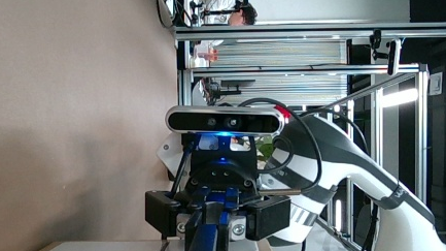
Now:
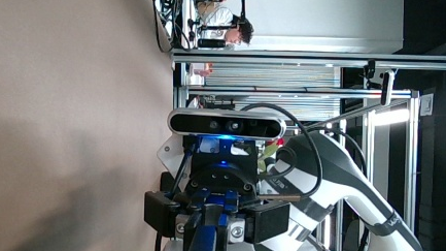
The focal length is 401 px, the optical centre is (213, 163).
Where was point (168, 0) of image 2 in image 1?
out of view
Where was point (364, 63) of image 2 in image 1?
[369, 33]
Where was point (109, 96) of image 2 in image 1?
[111, 60]
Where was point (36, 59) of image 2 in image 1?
[33, 3]
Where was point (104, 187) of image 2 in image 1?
[109, 150]
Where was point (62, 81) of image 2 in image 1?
[61, 32]
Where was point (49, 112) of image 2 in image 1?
[49, 60]
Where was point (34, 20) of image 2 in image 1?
out of view
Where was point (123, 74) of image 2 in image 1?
[124, 41]
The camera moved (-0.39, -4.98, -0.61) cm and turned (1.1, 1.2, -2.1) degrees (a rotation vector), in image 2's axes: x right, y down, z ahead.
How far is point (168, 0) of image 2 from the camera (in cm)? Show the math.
In image 1: out of view, so can't triangulate
Estimated depth ≈ 116.9 cm
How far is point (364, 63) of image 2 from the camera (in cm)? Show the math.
In image 1: (369, 33)
Lens distortion: small
Corrected for the turn = (369, 33) rotated by (-1.1, -1.2, 2.1) degrees = (363, 48)
Shift in y = 48 − 63 = -15 px
Pixels from centre = 48 − 163 = -115 px
Depth = (focal length × move down − pixels from centre × move ahead) ÷ shift = (401 × (-4.98) − (-115) × (-0.61)) ÷ (-15) = (-1996.98 − 70.15) ÷ (-15) = -2067.13 ÷ (-15) = 137.8 cm
